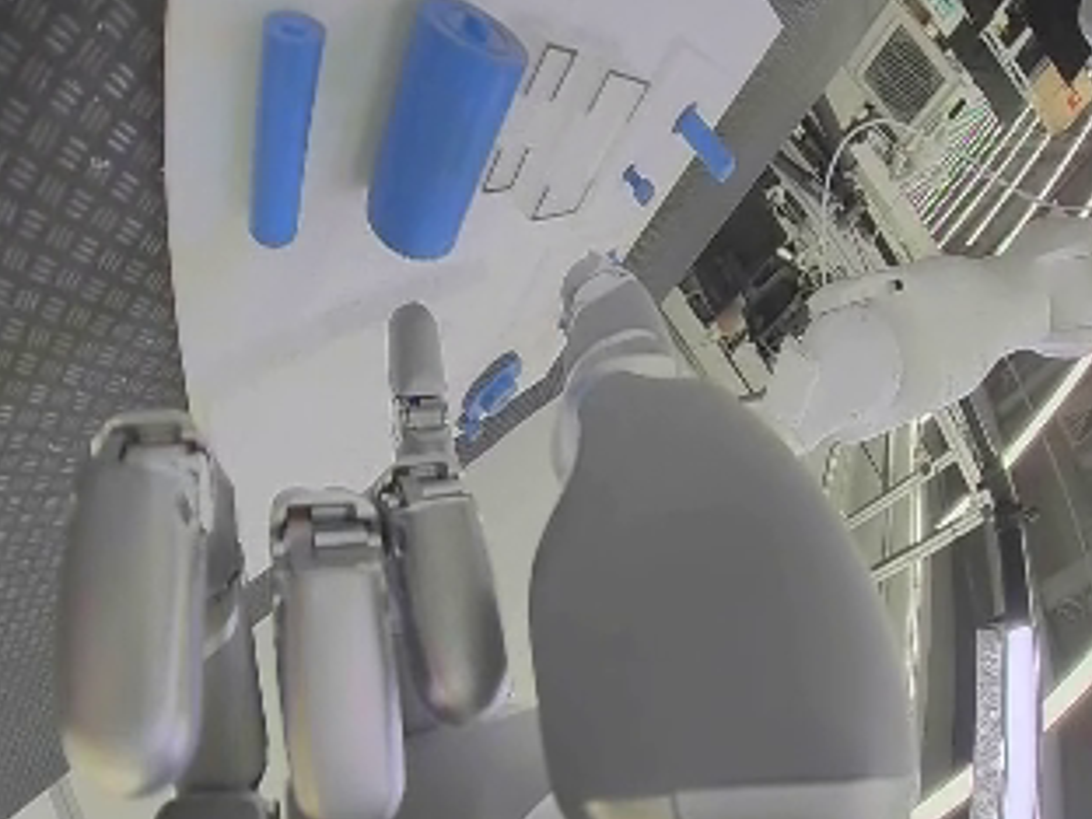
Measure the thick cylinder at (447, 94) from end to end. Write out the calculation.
Physical size ≈ 6.0 cm
Edges: (389, 242), (481, 11)
Size in the image = √((481 − 389)² + (242 − 11)²) = 249 px
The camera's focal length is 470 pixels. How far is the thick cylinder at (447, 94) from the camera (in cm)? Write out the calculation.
Distance from the camera = focal length × physical size ÷ size in the image = 470 × 6.0 ÷ 249 = 11.3 cm
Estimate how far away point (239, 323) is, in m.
0.144
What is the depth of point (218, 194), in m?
0.105
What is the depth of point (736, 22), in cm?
22.6
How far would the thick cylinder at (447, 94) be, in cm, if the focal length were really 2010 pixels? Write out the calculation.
Distance from the camera = focal length × physical size ÷ size in the image = 2010 × 6.0 ÷ 249 = 48.4 cm
